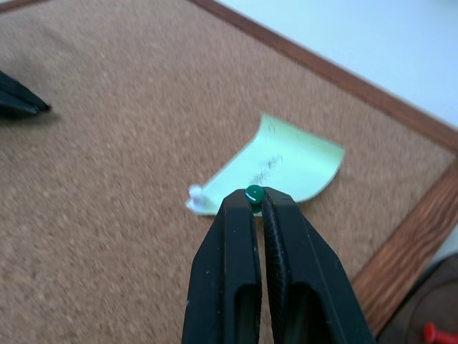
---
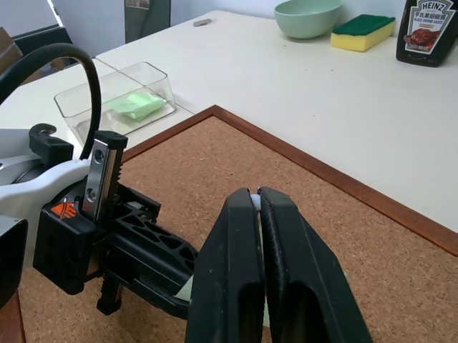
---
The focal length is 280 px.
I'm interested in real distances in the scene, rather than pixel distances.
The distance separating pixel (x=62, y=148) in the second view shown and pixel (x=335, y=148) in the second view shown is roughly 0.260 meters.
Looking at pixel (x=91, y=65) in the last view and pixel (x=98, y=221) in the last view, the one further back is pixel (x=91, y=65) in the last view.
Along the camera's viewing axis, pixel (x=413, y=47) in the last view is 0.419 meters out.
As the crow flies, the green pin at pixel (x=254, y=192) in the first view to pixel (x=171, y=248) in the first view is 0.056 meters.
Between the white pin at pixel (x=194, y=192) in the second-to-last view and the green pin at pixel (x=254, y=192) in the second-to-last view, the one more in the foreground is the green pin.
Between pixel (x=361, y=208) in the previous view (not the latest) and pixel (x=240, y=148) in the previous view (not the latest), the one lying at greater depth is pixel (x=240, y=148) in the previous view (not the latest).
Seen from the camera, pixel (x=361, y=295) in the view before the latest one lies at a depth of 0.115 meters.
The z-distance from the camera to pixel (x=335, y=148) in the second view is 0.305 meters.
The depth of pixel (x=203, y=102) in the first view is 0.188 meters.
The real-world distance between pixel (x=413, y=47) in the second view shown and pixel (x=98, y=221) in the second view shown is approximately 0.496 meters.
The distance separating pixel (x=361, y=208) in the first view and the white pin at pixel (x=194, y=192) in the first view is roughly 0.085 meters.
